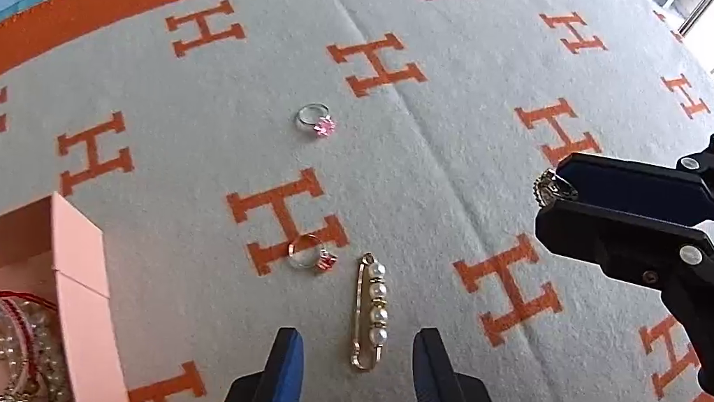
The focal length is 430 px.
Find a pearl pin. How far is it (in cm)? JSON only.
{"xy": [373, 312], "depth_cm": 19.1}
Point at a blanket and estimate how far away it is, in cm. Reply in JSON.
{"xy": [214, 88], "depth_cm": 22.8}
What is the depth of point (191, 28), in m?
0.244
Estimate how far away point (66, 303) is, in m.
0.137
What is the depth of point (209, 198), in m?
0.204
